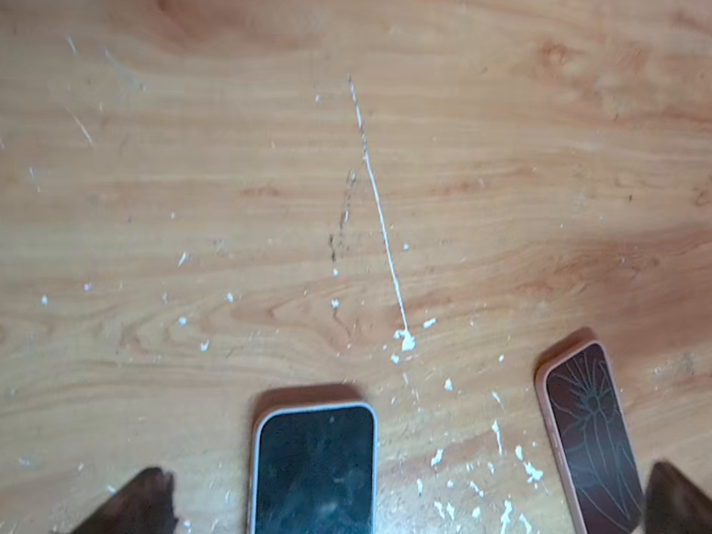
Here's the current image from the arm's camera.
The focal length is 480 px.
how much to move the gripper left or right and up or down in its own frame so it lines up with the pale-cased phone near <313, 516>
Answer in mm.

left by 48 mm / down by 178 mm

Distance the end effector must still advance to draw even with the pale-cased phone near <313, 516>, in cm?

11.2 cm

